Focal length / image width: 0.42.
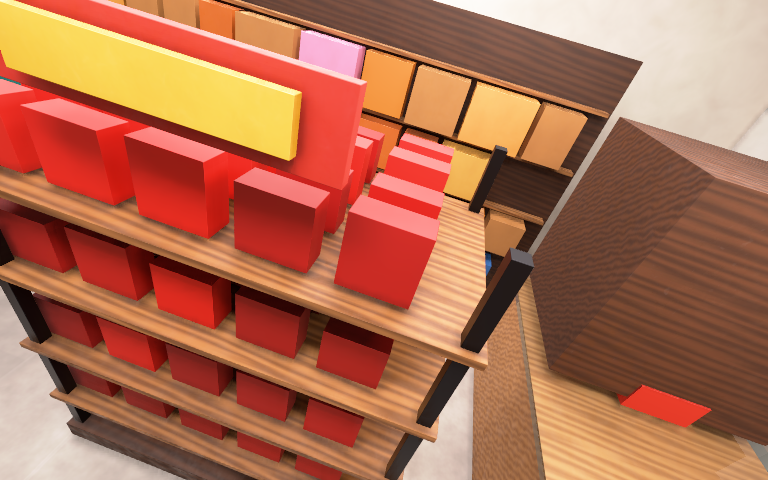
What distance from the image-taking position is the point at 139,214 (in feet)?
3.223

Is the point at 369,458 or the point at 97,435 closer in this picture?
the point at 369,458

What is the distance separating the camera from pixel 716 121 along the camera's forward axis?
3.218 metres

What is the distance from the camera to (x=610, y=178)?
186.5cm

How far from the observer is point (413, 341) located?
877 millimetres

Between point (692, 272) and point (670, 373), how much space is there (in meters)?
0.610

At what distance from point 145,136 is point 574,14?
11.932ft

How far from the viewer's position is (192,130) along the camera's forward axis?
2.233 feet

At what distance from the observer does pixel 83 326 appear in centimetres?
139.8

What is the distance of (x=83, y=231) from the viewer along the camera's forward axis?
109.5 centimetres

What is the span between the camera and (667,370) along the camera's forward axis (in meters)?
1.655

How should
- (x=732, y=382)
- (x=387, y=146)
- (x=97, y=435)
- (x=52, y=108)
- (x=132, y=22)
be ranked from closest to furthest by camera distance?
(x=132, y=22)
(x=52, y=108)
(x=732, y=382)
(x=97, y=435)
(x=387, y=146)

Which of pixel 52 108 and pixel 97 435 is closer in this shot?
pixel 52 108

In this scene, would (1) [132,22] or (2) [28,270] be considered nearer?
(1) [132,22]

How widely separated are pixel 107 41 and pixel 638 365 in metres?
2.265

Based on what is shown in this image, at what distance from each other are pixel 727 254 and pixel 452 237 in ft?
3.470

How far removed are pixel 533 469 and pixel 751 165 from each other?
1787 mm

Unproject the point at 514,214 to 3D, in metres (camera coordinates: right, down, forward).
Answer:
(1.210, -0.236, 3.158)

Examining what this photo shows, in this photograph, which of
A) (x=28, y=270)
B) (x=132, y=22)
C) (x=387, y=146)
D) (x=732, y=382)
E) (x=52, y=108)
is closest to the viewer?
(x=132, y=22)

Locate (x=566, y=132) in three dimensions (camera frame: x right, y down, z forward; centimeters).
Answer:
(141.2, -83.2, 263.5)

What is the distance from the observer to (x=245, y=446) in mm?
1639

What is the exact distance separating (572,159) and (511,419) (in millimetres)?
2139

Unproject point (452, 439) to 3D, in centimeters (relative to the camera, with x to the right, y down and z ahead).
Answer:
(47.7, 138.9, 237.1)
